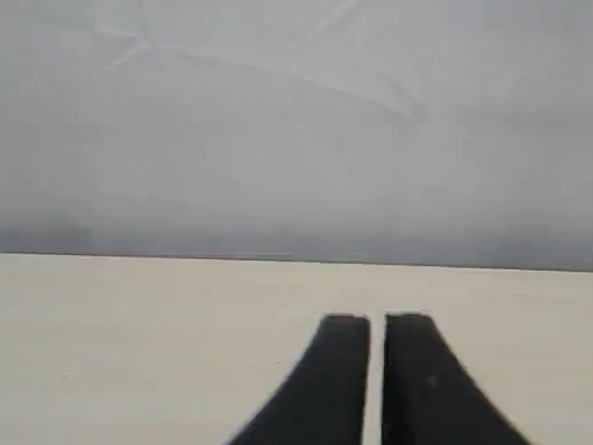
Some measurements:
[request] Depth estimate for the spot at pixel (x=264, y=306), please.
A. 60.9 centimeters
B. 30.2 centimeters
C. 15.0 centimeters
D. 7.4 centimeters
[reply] A. 60.9 centimeters
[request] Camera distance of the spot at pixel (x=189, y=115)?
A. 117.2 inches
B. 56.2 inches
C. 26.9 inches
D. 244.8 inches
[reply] C. 26.9 inches
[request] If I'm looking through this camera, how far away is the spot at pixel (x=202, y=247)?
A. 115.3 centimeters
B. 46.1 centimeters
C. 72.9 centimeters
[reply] C. 72.9 centimeters
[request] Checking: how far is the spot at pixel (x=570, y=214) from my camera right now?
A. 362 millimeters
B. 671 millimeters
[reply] B. 671 millimeters
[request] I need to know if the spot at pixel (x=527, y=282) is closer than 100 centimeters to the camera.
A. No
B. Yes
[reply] B. Yes
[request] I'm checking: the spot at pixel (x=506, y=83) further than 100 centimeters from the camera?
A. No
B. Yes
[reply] A. No
